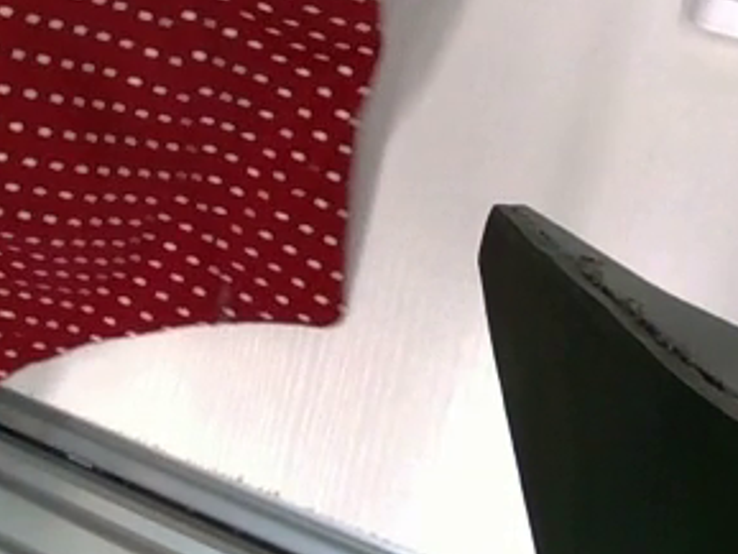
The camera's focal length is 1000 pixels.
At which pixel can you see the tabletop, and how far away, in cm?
601,190, 43.8 centimeters

